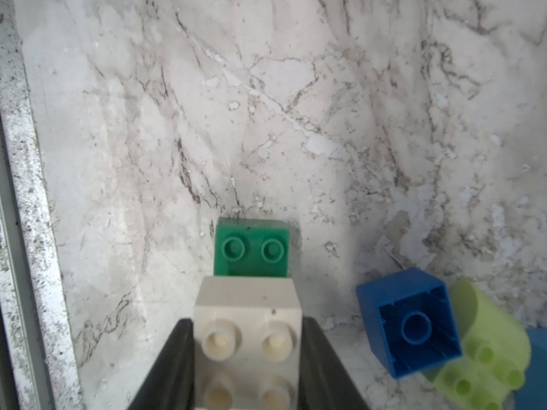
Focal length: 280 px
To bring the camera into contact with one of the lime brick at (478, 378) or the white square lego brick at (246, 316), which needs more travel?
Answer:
the lime brick
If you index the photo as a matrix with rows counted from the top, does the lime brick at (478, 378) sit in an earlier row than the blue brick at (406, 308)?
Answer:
no
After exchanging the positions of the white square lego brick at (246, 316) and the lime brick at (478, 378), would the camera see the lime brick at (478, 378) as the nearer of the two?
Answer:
yes
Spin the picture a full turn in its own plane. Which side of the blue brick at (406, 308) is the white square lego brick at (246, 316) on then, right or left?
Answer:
left
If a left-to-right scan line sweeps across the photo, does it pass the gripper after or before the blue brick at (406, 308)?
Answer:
before
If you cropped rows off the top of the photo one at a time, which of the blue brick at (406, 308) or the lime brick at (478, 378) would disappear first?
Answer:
the blue brick
